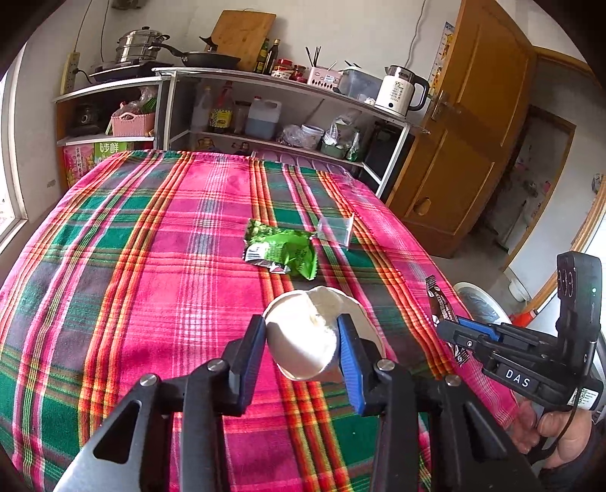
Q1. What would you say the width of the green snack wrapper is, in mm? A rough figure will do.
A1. 45 millimeters.

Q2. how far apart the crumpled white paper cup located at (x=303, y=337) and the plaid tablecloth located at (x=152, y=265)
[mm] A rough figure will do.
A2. 163 millimeters.

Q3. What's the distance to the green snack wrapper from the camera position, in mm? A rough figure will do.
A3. 215 millimeters.

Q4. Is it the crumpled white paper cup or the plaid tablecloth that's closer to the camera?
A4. The crumpled white paper cup.

